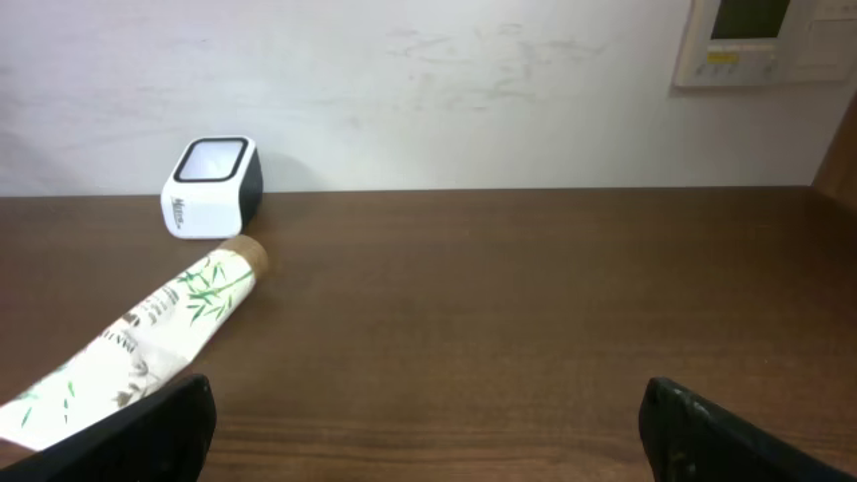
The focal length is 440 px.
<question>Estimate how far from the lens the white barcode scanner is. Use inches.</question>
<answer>Maybe 19.4 in.</answer>
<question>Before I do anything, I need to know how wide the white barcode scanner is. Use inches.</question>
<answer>Approximately 4.5 in.</answer>
